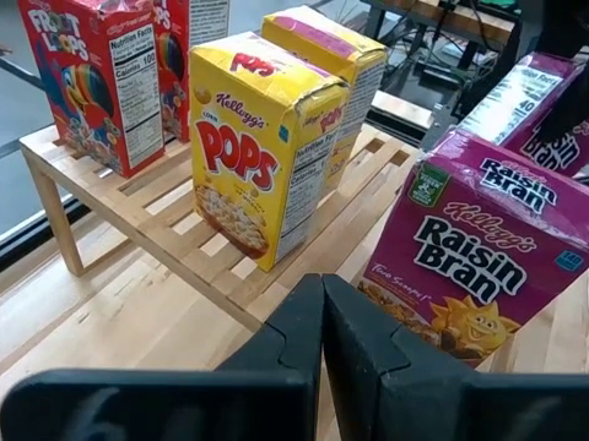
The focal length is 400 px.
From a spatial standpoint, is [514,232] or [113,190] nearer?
[514,232]

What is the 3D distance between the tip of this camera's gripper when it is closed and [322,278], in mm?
10

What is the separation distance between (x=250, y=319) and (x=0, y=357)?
275mm

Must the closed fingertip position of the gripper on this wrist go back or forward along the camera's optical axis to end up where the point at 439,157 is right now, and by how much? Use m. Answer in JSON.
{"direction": "forward", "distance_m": 0.047}

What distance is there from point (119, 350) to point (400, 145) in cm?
34.1

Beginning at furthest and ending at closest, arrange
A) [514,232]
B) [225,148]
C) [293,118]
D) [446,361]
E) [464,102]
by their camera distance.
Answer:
[464,102]
[225,148]
[293,118]
[514,232]
[446,361]

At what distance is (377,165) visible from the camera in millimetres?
368

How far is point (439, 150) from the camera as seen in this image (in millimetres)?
160

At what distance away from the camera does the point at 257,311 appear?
237mm

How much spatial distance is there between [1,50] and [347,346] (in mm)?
2730

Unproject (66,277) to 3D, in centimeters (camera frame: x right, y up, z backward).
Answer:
(-24.5, -6.1, -42.1)

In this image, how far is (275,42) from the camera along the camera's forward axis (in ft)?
0.77

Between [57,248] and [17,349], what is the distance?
0.12 metres

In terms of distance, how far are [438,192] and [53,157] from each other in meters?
0.28

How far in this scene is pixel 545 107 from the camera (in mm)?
218

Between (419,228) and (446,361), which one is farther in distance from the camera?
(419,228)

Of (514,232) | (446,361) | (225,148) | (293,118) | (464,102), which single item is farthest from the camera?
(464,102)

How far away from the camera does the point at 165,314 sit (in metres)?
0.41

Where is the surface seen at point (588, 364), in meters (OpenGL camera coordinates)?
(0.336, -0.165, -0.453)

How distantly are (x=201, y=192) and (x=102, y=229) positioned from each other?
0.27m

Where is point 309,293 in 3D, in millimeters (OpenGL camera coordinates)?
(3, -16, -90)

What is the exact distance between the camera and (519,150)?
0.22 m

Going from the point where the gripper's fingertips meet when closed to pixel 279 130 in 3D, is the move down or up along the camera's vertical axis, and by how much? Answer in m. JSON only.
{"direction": "up", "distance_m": 0.061}

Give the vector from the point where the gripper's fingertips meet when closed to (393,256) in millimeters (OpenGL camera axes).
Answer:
(38, 3, -80)

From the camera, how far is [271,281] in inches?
9.99

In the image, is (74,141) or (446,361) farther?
(74,141)

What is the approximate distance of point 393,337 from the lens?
6.9 cm
